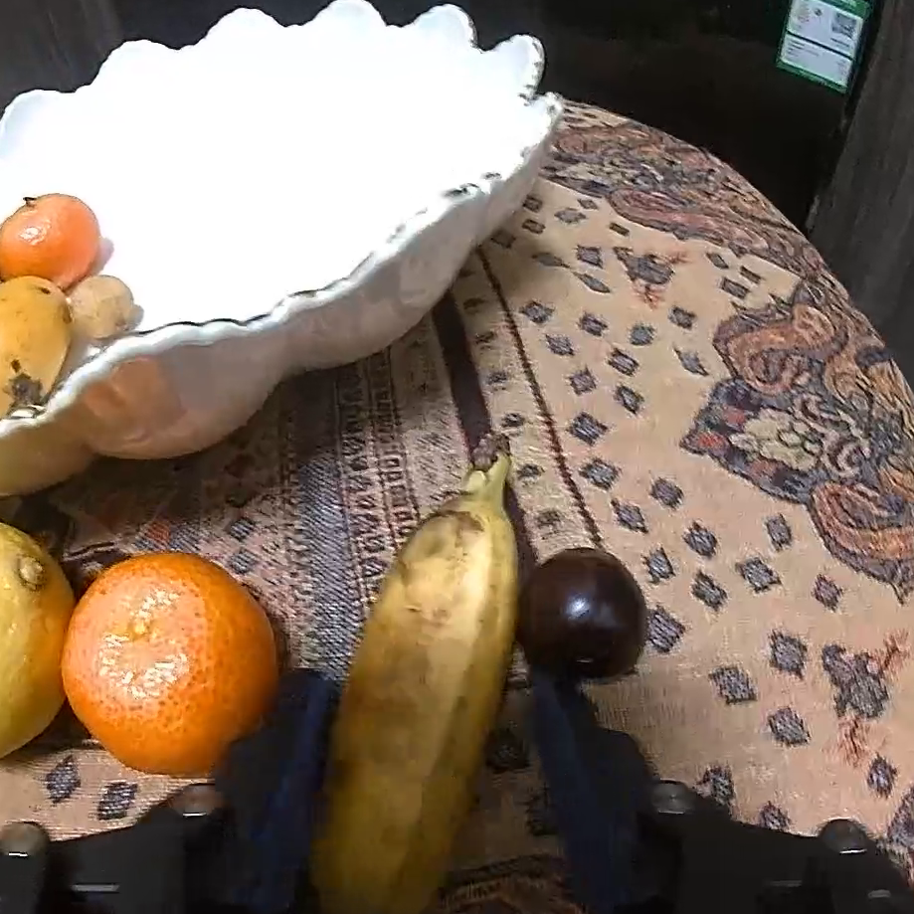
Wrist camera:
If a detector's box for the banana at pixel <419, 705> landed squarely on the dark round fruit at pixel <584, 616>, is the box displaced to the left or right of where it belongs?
Right

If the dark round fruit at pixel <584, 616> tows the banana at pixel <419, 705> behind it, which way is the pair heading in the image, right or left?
Right

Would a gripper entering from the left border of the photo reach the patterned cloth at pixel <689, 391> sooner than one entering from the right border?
No

